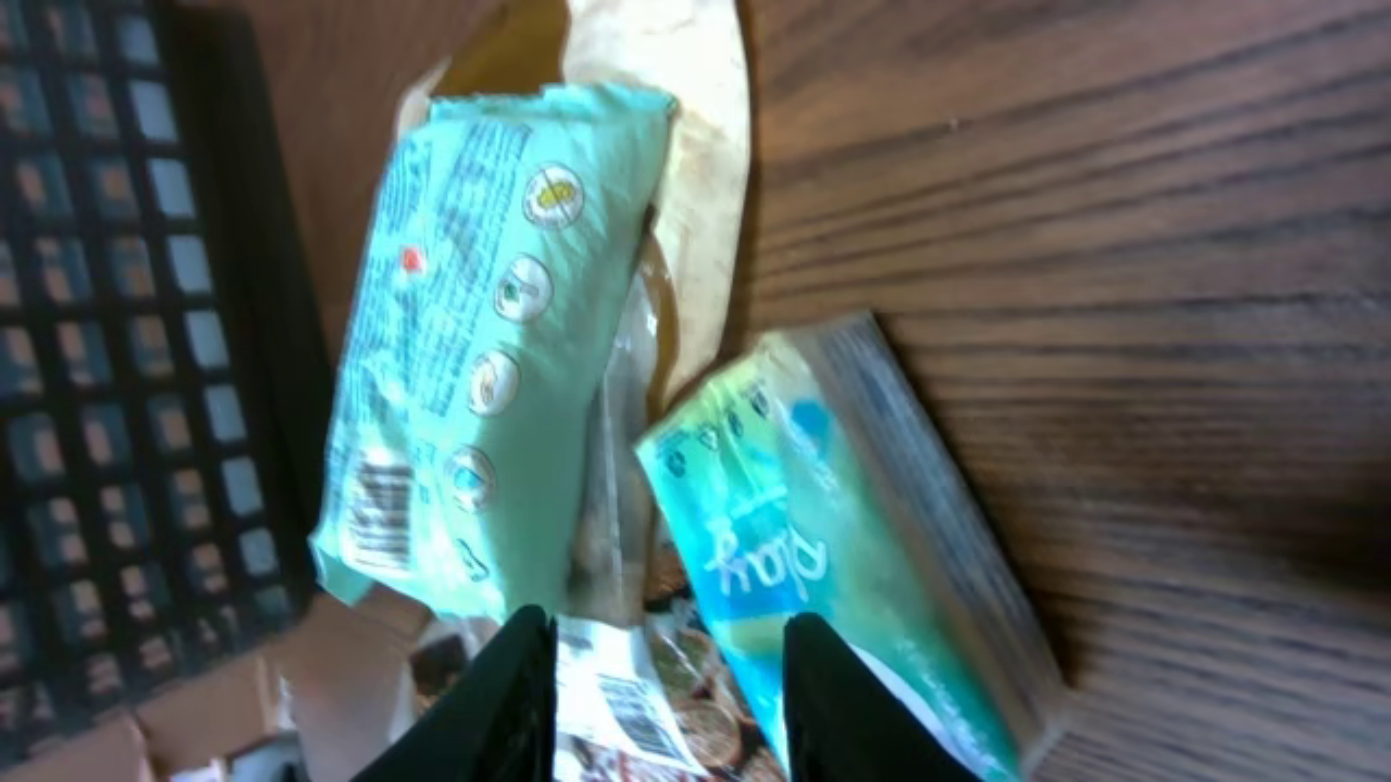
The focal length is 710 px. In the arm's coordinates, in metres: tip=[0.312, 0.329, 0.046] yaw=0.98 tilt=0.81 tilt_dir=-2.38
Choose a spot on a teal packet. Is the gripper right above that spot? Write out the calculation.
Teal packet: at (809, 487)
Spot straight below the gripper: (813, 572)
Gap right in the image ≈ -0.002 m
Gap up in the image ≈ 0.014 m
Image right, in the arm's axes = (cos(yaw), sin(yaw)) = (cos(0.98), sin(0.98)) = (0.557, 0.830)
Image up, in the arm's axes = (-sin(yaw), cos(yaw)) = (-0.830, 0.557)
Move = gap right * image right + gap up * image up = -0.002 * (0.557, 0.830) + 0.014 * (-0.830, 0.557) = (-0.013, 0.006) m
New position = tip + move = (0.312, 0.329) + (-0.013, 0.006) = (0.299, 0.335) m
Length of the move = sqrt((-0.013)^2 + 0.006^2) = 0.014 m
Lined up (within 0.02 m)? 0.014 < 0.02, so yes
